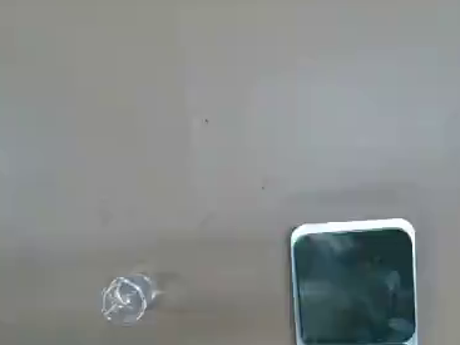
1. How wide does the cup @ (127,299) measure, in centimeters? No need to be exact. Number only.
7
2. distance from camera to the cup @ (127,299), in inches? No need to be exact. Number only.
23
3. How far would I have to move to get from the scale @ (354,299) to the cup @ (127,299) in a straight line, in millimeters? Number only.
272
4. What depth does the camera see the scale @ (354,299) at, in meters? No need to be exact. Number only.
0.58
